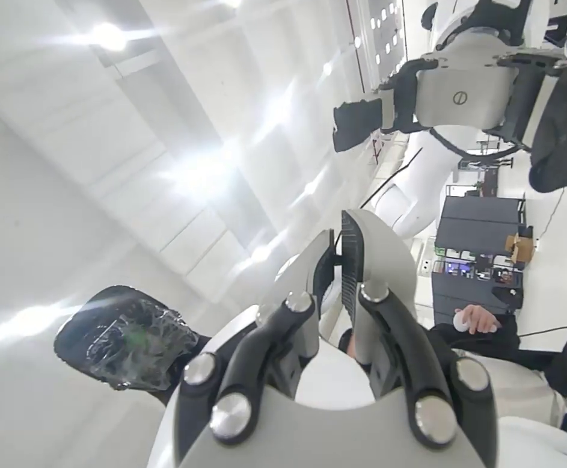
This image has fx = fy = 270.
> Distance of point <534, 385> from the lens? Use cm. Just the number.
72
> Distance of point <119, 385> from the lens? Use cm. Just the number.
55
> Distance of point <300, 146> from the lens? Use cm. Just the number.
580
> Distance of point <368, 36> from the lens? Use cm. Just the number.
613
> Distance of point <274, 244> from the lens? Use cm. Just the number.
589
